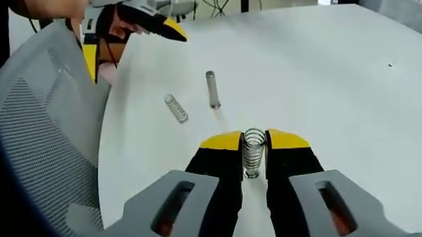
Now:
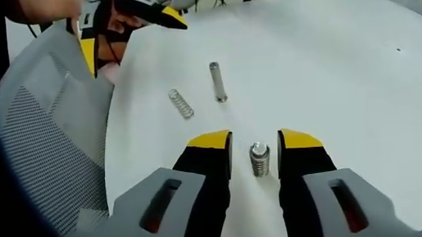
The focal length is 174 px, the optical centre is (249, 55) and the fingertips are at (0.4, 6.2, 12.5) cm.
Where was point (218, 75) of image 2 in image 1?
[213, 84]
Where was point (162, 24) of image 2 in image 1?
[163, 34]
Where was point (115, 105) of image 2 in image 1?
[111, 105]
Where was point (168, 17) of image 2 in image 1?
[169, 29]
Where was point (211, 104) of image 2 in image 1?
[205, 110]
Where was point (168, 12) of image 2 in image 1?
[169, 24]
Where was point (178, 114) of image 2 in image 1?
[173, 118]
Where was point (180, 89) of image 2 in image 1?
[176, 94]
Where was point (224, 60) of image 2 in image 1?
[219, 68]
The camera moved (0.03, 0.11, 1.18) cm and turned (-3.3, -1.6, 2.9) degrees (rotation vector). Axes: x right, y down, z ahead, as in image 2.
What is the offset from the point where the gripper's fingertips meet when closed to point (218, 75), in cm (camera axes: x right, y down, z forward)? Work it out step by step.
Match in image 1: (213, 84)
Lens distortion: small
Corrected for the turn = (213, 84) rotated by (3.3, 1.6, -2.9) degrees = (220, 75)
Disparity in x = 220 - 218 = 2 px, too small to triangulate
Depth by eye: about 21.0 cm
Right of the camera = (x - centre x) * depth / focal length = (218 - 249) * 21.0 / 174 = -3.7 cm
Down from the camera = (y - centre y) * depth / focal length = (75 - 55) * 21.0 / 174 = 2.4 cm
From the fingertips = (right, down, depth) - fingertips = (-3.7, 2.4, 21.0) - (0.4, 6.2, 12.5) = (-4.1, -3.8, 8.5) cm
Between the fingers? no
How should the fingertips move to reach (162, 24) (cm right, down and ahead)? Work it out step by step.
Match in image 1: (163, 34)
Lens distortion: too large to triangulate
Depth by eye: about 24.3 cm
Right of the camera: about -13.4 cm
Down from the camera: about -4.8 cm
From the fingertips = (right, down, depth) - fingertips = (-13.4, -4.8, 24.3) - (0.4, 6.2, 12.5) = (-13.8, -11.0, 11.8) cm
Between the fingers? no
